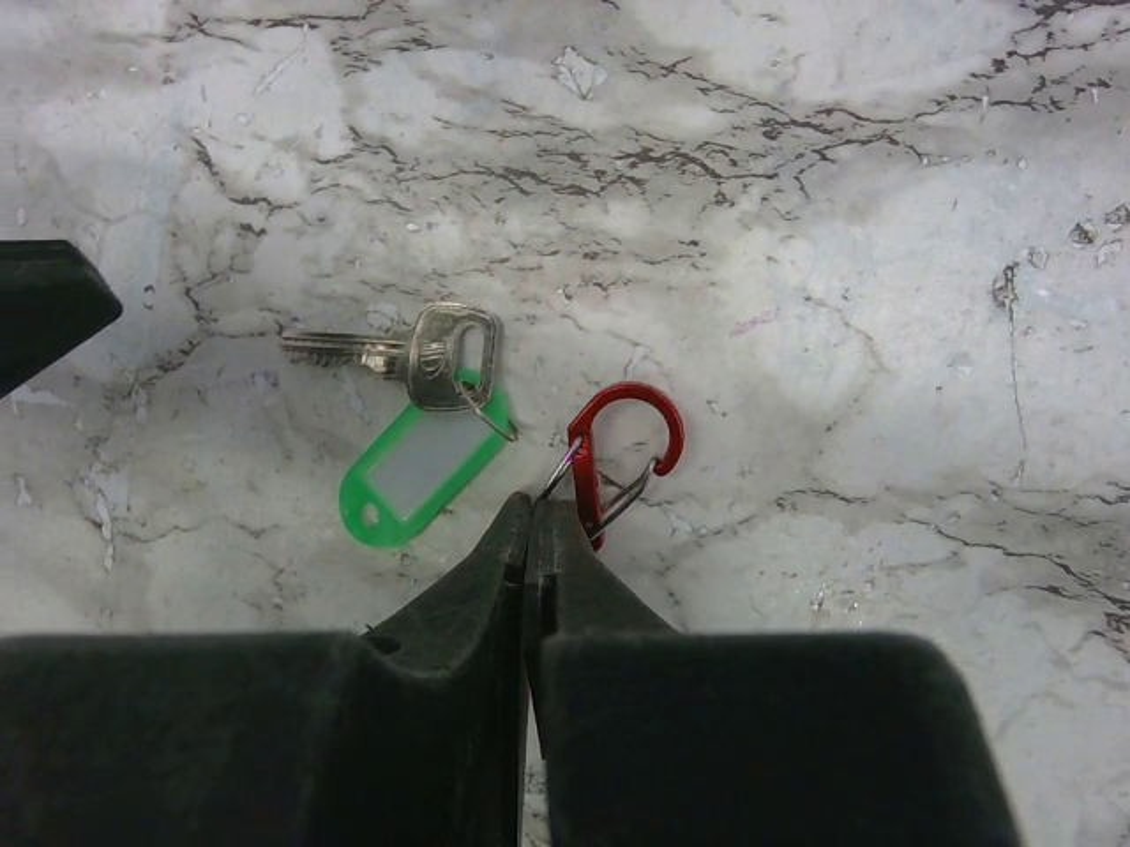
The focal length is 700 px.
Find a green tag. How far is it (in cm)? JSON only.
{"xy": [429, 454], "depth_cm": 15.9}
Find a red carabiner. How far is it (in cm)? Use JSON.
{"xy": [587, 480], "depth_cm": 15.2}
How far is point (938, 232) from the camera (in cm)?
14.0
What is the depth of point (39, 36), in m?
0.167
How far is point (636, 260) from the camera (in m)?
0.149
